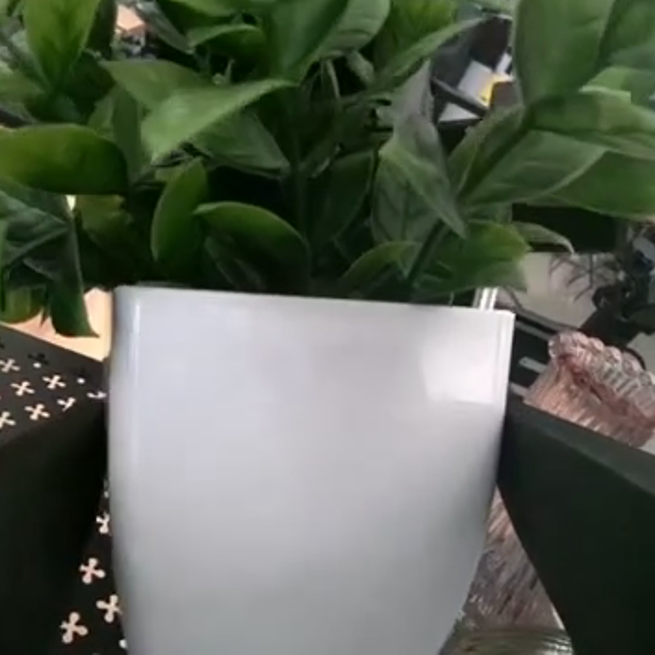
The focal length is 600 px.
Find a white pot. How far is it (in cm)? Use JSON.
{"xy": [308, 410], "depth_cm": 8.2}
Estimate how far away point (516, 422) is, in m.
0.096
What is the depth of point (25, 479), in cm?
7.5
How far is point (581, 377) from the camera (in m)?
0.165
